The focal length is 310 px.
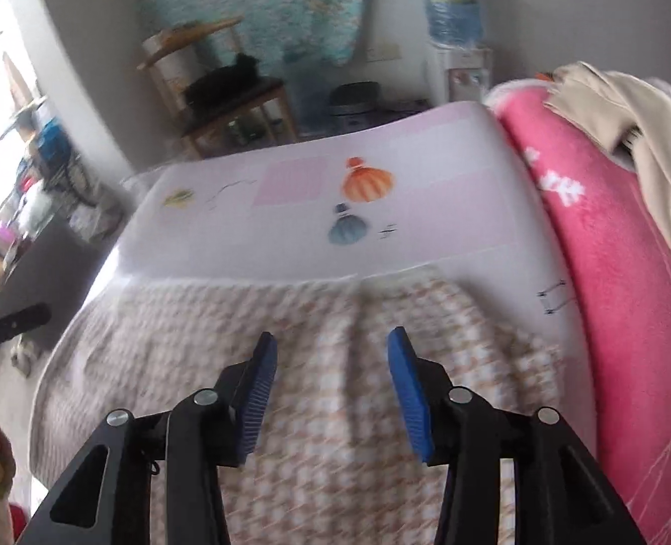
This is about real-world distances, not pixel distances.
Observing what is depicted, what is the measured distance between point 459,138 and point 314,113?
4.077 feet

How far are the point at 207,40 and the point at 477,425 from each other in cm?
173.6

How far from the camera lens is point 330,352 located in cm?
18.0

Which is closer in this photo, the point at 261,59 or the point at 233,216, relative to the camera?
the point at 233,216

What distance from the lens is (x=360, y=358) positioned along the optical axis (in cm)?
17.6

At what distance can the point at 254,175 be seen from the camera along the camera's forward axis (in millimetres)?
422

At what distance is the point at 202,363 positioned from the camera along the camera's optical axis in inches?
7.30

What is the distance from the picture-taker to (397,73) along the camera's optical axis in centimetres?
131.4

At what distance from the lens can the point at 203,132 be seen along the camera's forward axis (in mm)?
886

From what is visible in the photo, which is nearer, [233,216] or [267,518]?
[267,518]

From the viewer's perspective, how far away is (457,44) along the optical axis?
0.997m

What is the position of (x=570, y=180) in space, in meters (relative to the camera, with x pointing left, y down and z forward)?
(-0.235, -0.090, 0.234)

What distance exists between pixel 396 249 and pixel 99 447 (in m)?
0.262

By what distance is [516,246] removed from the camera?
0.748 feet

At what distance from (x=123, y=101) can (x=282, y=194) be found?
1.329 meters

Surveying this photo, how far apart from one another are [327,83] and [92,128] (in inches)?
46.50

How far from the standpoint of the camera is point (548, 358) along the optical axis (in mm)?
150

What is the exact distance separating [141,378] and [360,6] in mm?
1546

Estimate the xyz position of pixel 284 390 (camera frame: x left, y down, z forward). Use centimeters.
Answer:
(3.1, 7.1, 17.6)

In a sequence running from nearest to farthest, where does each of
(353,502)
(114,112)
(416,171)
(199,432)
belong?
(199,432) < (353,502) < (416,171) < (114,112)

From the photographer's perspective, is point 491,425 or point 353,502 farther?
point 353,502

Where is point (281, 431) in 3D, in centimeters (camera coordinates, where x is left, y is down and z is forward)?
(3.1, 9.4, 16.4)

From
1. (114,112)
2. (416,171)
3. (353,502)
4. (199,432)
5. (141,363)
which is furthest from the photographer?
(114,112)
